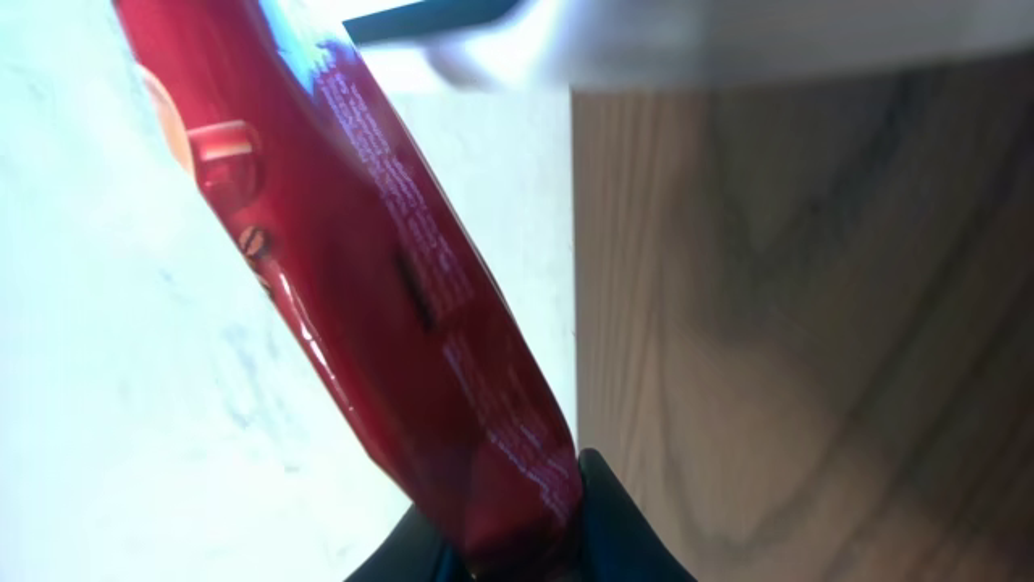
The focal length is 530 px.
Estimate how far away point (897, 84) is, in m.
0.091
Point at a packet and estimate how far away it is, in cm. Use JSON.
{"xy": [288, 139], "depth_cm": 5.4}
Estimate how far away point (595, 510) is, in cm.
7.0
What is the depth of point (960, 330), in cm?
9.0
